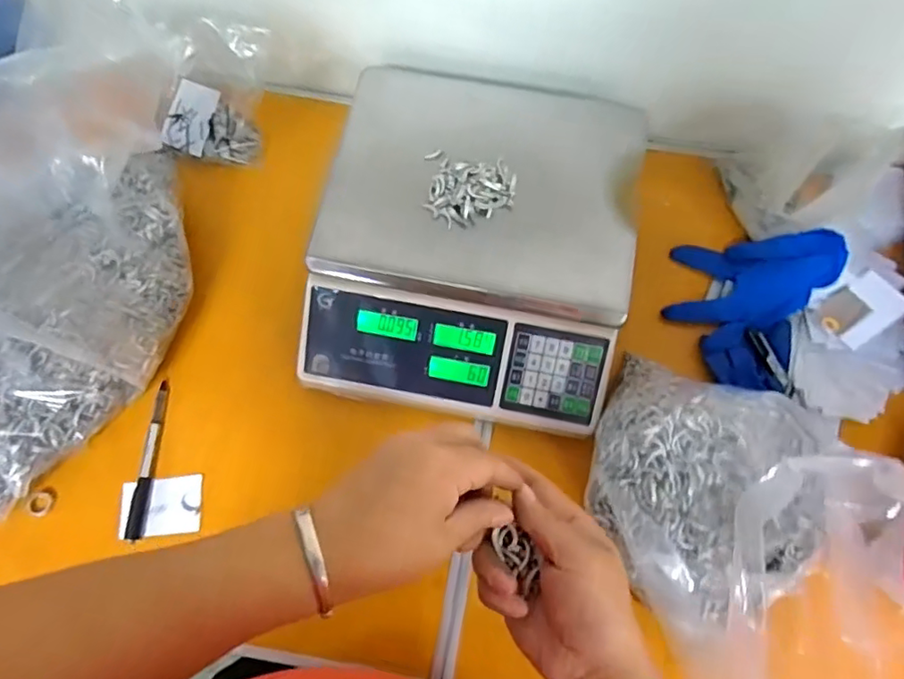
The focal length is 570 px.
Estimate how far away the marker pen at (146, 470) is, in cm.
54.9
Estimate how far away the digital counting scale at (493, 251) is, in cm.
56.5
